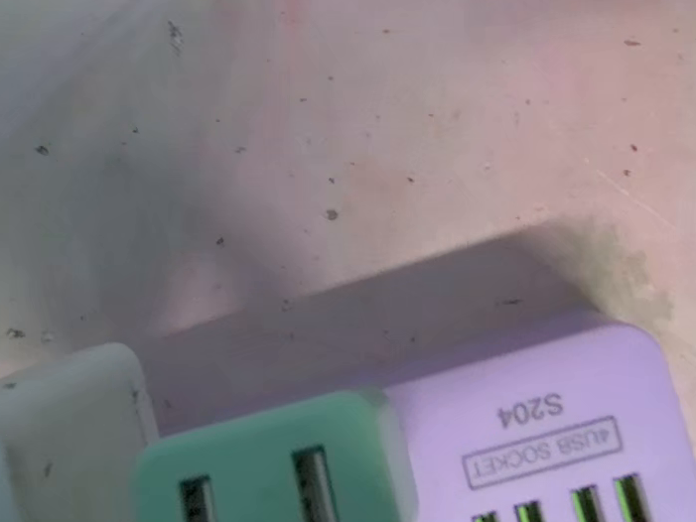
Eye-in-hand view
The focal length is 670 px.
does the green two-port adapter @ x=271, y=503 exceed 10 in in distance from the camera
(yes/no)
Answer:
No.
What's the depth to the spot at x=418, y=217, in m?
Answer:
0.176
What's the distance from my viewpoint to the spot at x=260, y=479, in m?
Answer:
0.109
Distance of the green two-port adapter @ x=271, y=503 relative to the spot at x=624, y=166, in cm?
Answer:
12.1
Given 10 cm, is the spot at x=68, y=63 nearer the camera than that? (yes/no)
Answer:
No.
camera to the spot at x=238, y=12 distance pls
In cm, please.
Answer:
17.5
